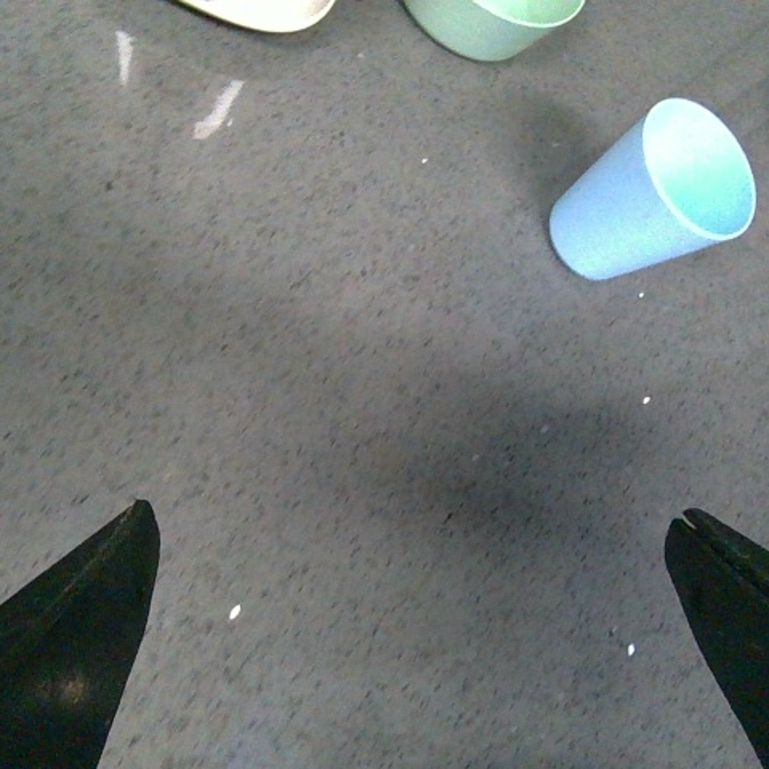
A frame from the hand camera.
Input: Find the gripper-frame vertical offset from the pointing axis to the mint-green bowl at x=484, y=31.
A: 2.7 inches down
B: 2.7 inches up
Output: B
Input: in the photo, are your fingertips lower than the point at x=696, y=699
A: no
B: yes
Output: A
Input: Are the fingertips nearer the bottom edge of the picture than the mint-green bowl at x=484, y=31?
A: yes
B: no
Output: A
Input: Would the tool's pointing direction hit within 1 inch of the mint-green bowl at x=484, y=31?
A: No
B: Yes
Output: A
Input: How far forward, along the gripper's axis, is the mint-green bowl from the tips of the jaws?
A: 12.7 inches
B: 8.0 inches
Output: A
